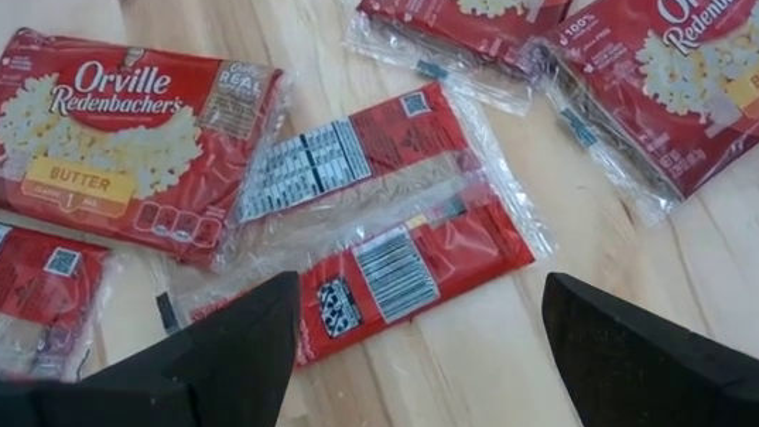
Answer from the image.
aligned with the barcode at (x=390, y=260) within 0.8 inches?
no

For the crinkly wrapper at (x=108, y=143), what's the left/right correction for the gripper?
5.9 inches to the left

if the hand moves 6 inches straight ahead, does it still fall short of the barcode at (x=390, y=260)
no

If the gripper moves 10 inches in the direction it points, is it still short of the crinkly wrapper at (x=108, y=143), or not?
no

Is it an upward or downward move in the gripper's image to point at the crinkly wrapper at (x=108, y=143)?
up

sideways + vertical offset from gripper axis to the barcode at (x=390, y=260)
0.2 inches to the left and 1.5 inches down

